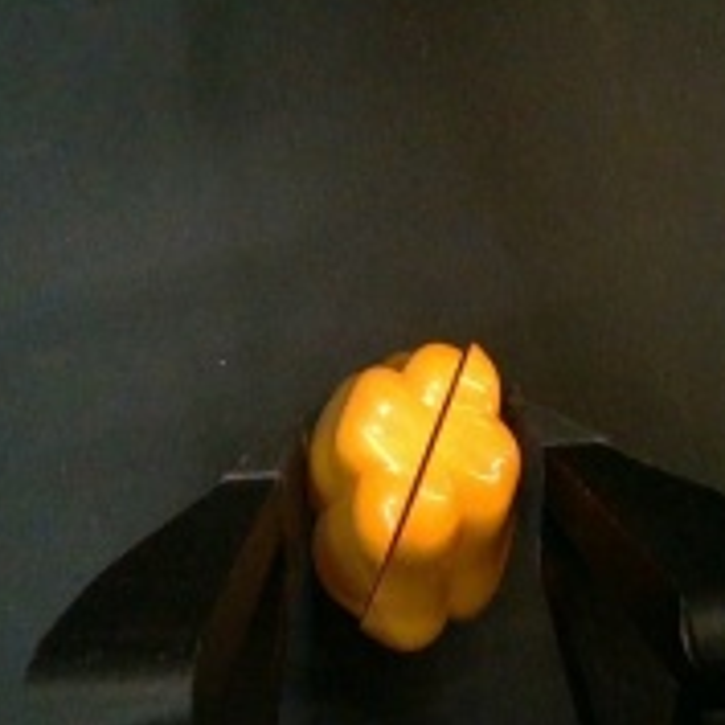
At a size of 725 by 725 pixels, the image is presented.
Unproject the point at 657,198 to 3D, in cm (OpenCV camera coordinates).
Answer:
(8.8, -3.7, 18.6)

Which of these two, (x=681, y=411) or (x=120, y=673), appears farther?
(x=681, y=411)

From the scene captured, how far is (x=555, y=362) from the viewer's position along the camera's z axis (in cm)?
18.0

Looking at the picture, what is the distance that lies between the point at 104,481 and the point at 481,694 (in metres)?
0.109

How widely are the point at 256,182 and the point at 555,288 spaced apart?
3.45 inches

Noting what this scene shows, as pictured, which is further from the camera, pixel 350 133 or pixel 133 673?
pixel 350 133

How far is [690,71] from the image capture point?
18.9 centimetres

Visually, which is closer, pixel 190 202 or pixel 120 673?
pixel 120 673

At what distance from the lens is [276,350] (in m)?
0.177

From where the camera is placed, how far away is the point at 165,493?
17.3cm

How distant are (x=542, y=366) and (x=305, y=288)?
0.226 ft

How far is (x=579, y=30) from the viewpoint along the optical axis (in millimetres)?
188

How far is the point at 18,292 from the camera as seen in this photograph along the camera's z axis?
0.174m

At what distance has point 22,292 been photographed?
0.572ft

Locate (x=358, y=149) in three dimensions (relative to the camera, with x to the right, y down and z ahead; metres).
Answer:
(-0.001, -0.045, 0.182)

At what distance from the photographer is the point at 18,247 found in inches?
6.89

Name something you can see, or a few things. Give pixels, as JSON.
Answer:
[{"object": "squash", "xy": [415, 493]}]

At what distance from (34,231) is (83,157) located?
0.065 ft
